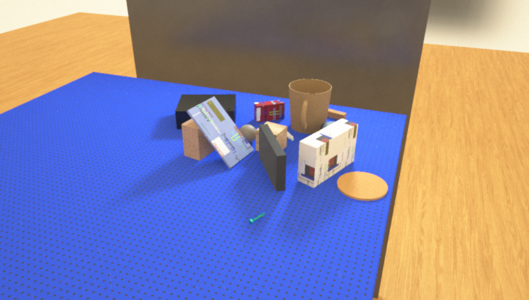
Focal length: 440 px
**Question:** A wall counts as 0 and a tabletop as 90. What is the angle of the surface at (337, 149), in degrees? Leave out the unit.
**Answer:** 0

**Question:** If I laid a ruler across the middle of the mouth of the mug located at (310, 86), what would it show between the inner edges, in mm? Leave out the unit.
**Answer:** 93

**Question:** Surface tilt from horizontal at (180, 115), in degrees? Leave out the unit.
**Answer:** 90

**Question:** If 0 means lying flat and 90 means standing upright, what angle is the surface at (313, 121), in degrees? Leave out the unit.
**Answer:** 85

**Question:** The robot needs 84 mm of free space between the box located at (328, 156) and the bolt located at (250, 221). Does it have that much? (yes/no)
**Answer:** Yes

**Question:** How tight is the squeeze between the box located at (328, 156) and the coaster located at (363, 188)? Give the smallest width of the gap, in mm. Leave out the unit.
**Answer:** 15

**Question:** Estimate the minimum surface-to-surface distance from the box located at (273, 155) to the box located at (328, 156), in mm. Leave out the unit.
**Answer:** 31

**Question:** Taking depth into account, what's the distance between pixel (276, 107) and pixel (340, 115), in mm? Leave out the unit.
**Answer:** 155

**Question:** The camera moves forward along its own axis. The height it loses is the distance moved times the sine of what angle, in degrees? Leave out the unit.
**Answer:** 28

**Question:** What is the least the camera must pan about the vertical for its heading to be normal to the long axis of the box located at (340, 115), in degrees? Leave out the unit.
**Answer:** 34

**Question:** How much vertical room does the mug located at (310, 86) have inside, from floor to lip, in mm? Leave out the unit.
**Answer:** 96

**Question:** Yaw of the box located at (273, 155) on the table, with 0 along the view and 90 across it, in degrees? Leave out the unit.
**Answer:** 14

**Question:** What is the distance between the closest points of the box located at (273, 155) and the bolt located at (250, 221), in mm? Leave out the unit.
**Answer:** 73

